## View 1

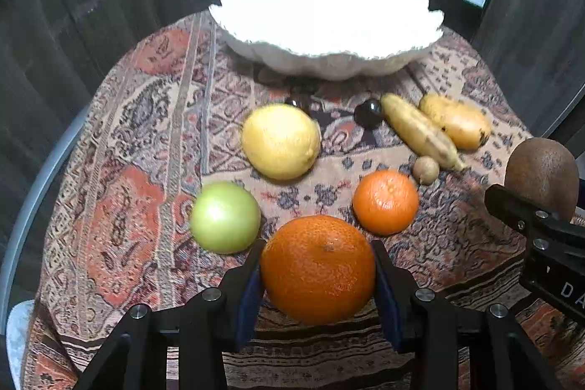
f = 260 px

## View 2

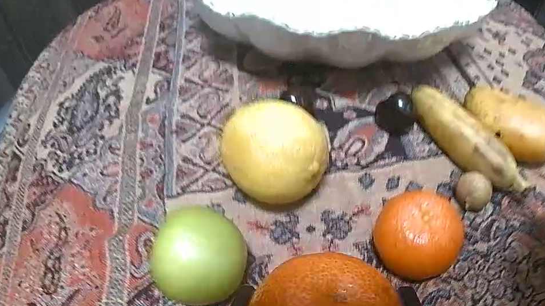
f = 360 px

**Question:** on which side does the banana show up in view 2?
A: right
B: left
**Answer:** A

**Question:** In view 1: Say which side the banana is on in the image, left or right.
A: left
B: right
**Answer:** B

